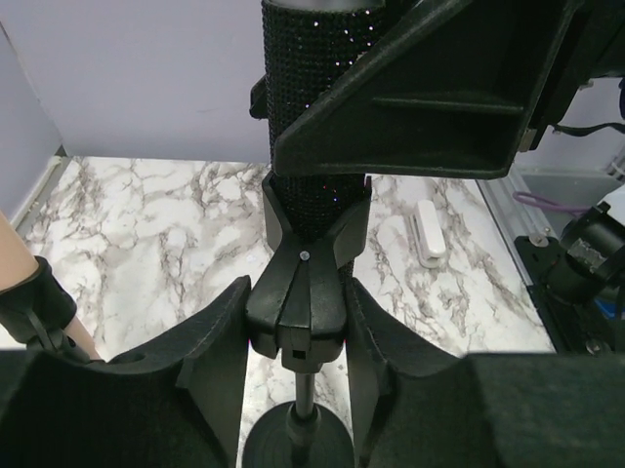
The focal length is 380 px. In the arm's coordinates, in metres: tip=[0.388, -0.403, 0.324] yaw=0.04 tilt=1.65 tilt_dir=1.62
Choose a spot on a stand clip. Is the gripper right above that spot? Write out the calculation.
Stand clip: pixel (298, 292)
Going straight down, the gripper lands at: (298, 287)
Gap right in the picture ≈ 0.000 m
Gap up in the picture ≈ -0.012 m
Picture right, in the arm's axes = (cos(yaw), sin(yaw)) = (cos(0.04), sin(0.04)) = (0.999, 0.040)
Picture up, in the arm's axes = (-sin(yaw), cos(yaw)) = (-0.040, 0.999)
Move = gap right × picture right + gap up × picture up = 0.000 × (0.999, 0.040) + (-0.012) × (-0.040, 0.999) = (0.000, -0.012) m
Target = tip + move = (0.388, -0.403) + (0.000, -0.012) = (0.388, -0.415) m
Length of the move = √(0.000² + (-0.012)²) = 0.012 m
Lined up (within 0.02 m)? 0.012 < 0.02, so yes
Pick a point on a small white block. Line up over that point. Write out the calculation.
Small white block: pixel (428, 232)
Going straight down, the gripper lands at: (298, 287)
Gap right in the picture ≈ 0.178 m
Gap up in the picture ≈ 0.297 m
Picture right, in the arm's axes = (cos(yaw), sin(yaw)) = (cos(0.04), sin(0.04)) = (0.999, 0.040)
Picture up, in the arm's axes = (-sin(yaw), cos(yaw)) = (-0.040, 0.999)
Move = gap right × picture right + gap up × picture up = 0.178 × (0.999, 0.040) + 0.297 × (-0.040, 0.999) = (0.166, 0.304) m
Target = tip + move = (0.388, -0.403) + (0.166, 0.304) = (0.554, -0.099) m
Length of the move = √(0.166² + 0.304²) = 0.346 m
Lined up already (within 0.02 m)? 0.346 ≥ 0.02, so no
